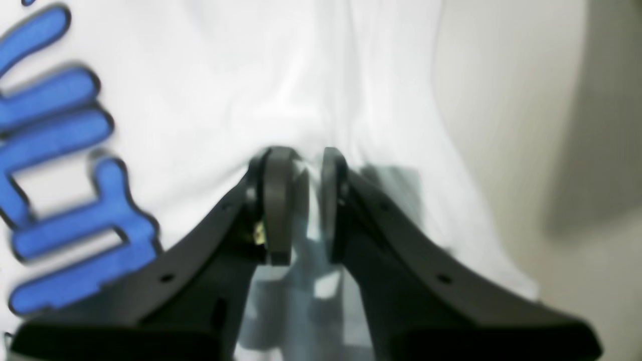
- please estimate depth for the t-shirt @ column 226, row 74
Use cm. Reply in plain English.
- Depth: 12.4 cm.
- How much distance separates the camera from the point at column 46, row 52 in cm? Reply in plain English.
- I'd estimate 11.9 cm.
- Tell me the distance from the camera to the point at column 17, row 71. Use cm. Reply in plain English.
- It's about 11.9 cm away.
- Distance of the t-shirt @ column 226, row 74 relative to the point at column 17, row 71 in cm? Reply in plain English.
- About 9.2 cm apart.
